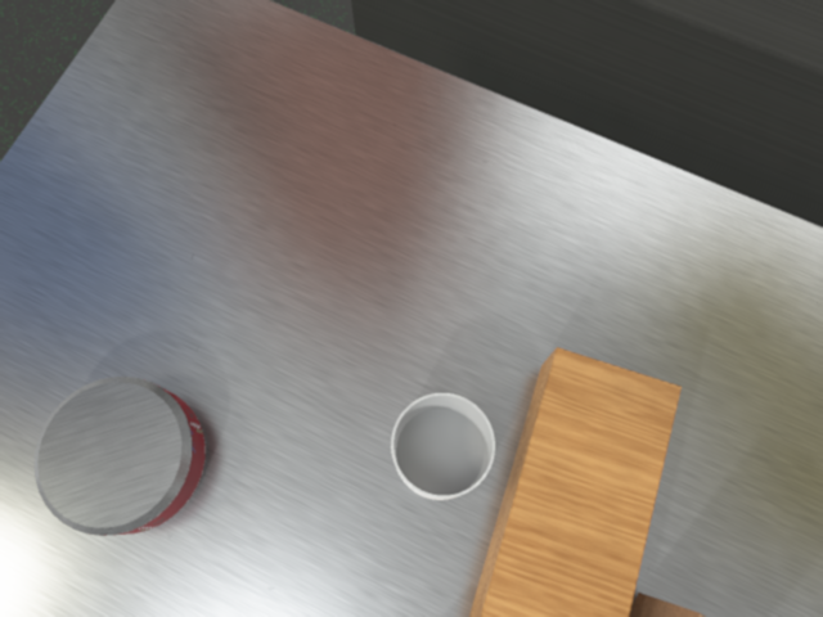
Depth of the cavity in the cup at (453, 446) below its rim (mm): 45 mm
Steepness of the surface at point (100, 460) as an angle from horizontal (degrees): 0 degrees
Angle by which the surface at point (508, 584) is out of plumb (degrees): 90 degrees
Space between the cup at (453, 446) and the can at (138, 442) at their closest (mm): 109 mm
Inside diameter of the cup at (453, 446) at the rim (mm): 51 mm
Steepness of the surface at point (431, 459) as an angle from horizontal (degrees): 0 degrees
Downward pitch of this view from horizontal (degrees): 74 degrees
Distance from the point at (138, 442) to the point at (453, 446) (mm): 174 mm
